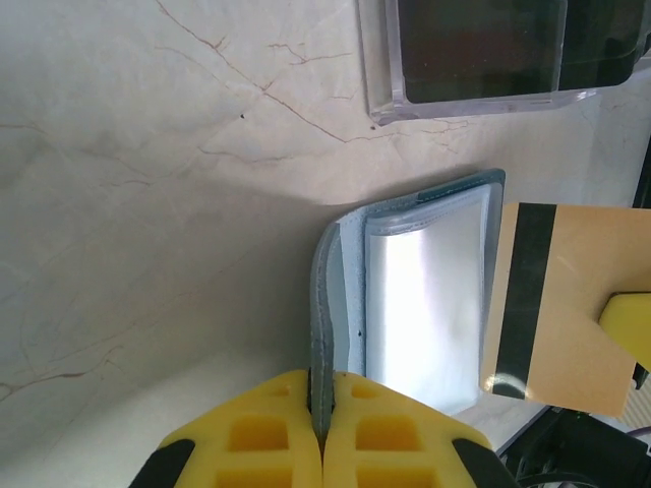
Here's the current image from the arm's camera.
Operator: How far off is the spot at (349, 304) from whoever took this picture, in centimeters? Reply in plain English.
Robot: From where the picture was taken, the spot at (349, 304) is about 13 cm away.
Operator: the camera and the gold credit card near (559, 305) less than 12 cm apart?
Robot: No.
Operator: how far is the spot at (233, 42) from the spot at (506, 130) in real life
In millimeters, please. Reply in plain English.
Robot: A string stretched from the spot at (506, 130) to the spot at (233, 42) would measure 136 mm.
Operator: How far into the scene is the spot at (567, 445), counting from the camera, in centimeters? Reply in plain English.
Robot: The depth of the spot at (567, 445) is 35 cm.
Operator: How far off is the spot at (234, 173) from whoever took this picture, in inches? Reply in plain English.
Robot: The depth of the spot at (234, 173) is 4 in.
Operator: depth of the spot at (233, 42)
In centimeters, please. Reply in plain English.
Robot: The spot at (233, 42) lies at roughly 9 cm from the camera.
